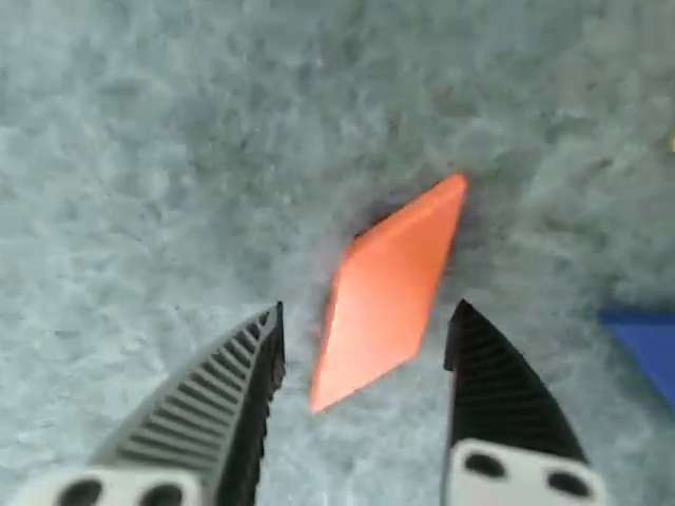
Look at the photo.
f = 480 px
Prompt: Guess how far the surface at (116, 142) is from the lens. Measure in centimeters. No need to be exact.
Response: 11 centimeters

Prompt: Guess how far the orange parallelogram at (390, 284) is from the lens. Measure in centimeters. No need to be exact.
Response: 11 centimeters

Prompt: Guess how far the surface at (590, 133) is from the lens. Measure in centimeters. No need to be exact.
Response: 11 centimeters

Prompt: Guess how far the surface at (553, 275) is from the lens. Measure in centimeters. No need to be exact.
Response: 12 centimeters

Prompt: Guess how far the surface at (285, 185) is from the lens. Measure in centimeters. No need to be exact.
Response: 11 centimeters

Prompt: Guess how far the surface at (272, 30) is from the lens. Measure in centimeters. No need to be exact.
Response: 10 centimeters

